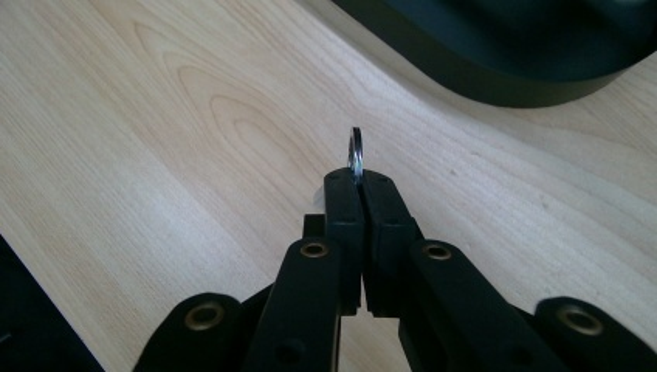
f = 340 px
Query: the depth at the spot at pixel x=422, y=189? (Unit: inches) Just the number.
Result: 6.9
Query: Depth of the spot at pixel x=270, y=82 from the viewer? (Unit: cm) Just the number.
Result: 19.4
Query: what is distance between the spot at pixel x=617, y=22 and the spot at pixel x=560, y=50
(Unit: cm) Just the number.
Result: 3.4
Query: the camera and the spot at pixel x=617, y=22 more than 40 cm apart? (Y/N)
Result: N
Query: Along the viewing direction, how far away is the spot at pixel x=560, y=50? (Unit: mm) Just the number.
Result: 182
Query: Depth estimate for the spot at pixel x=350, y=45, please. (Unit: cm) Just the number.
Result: 19.5
